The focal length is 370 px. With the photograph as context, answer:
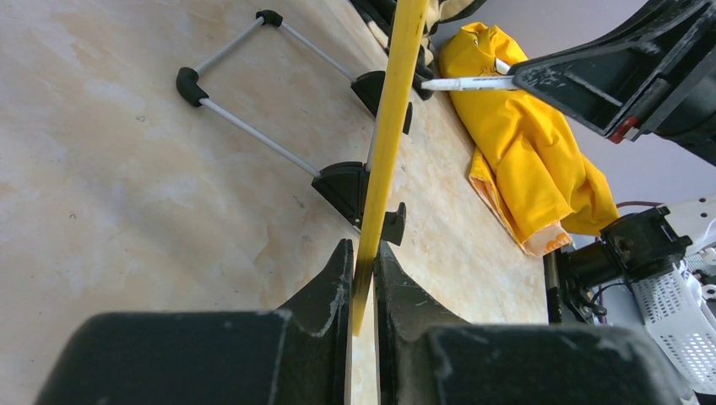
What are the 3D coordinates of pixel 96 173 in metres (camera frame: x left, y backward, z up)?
(0.116, -0.156, 0.013)

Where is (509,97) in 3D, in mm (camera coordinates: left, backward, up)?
(-208, -519, 150)

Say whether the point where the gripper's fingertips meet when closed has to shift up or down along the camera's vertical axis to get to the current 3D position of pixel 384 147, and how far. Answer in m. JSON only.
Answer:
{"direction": "up", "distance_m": 0.034}

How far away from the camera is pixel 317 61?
347mm

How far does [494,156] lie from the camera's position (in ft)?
1.736

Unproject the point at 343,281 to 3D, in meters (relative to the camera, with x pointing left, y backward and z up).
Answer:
(0.006, -0.103, -0.022)

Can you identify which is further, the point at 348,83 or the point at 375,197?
the point at 348,83

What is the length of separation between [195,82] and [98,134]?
0.070 meters

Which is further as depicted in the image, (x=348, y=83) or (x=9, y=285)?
(x=348, y=83)

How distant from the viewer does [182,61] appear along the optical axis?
8.80 inches

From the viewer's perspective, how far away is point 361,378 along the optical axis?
0.203 m

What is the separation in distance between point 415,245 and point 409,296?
220 mm

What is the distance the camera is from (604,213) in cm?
57.1

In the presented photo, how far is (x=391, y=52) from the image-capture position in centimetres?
8.4

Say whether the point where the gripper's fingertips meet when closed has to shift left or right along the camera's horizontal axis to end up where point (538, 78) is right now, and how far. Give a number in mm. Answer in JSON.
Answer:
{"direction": "right", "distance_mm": 131}

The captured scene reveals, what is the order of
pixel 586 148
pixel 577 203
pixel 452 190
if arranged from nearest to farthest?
pixel 452 190
pixel 577 203
pixel 586 148

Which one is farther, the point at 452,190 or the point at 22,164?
the point at 452,190

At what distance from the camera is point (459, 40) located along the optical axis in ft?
1.892

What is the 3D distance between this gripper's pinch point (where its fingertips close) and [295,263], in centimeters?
7.3

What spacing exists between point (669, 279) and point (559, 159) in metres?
0.219

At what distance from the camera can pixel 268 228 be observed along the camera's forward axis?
0.207 m

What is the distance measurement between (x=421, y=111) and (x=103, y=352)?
478mm

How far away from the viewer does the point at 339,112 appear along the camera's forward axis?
327 millimetres

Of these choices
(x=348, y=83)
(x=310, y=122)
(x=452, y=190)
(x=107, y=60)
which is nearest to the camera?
(x=107, y=60)

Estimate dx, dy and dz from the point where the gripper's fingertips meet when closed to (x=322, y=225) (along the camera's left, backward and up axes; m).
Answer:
(0.027, -0.092, 0.004)

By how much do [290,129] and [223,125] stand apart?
0.182 ft

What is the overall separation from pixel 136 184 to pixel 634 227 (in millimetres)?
594
